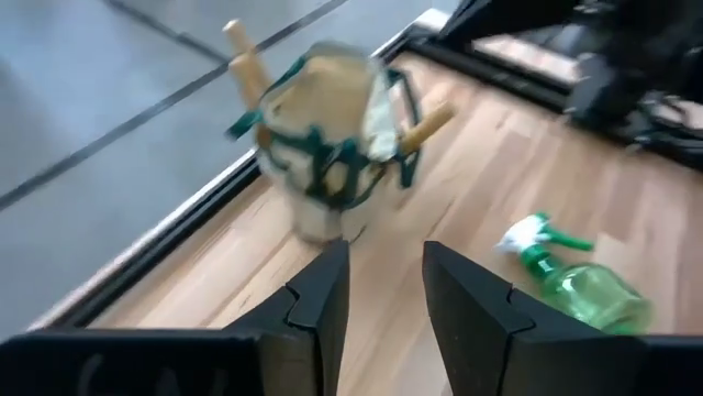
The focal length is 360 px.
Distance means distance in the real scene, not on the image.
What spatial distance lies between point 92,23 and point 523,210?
2.908 metres

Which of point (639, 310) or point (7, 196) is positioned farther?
point (7, 196)

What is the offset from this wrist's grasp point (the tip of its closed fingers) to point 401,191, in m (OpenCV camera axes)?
(0.053, -0.031, 0.369)

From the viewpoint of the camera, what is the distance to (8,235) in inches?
52.91

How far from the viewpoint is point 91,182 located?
1.518m

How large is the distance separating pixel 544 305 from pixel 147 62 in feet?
8.244

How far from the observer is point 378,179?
0.351 m

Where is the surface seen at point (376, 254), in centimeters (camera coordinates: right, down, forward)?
(2.6, 6.3, 41.9)

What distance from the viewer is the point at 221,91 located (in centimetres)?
193.4

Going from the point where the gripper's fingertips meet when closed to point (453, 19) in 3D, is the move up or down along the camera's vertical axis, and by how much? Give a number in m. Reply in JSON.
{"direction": "up", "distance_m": 0.153}

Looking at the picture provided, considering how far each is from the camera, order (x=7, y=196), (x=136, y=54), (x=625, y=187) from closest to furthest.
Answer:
(x=625, y=187) → (x=7, y=196) → (x=136, y=54)

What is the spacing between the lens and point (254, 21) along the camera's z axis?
244.5 centimetres

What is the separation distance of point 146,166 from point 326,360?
5.859 feet

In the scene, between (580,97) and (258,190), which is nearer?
(258,190)

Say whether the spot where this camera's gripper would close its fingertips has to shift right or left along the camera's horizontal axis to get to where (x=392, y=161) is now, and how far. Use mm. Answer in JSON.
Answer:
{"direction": "right", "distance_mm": 27}

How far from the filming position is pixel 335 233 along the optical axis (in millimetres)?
397

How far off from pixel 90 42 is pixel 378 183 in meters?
2.634

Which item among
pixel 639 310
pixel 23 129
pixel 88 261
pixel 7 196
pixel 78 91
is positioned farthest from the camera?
pixel 78 91

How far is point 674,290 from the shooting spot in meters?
0.410

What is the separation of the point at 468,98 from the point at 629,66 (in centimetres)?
22.4

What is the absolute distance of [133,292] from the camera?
14.74 inches

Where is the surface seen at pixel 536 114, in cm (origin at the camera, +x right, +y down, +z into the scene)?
(30.6, -14.4, 59.4)

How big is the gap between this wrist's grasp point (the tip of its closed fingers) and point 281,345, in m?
0.070

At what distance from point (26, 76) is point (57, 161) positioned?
30.47 inches

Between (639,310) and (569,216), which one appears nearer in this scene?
(639,310)

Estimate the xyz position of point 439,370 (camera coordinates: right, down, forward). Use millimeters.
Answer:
(84, 165, 345)

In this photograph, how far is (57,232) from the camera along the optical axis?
4.456 ft
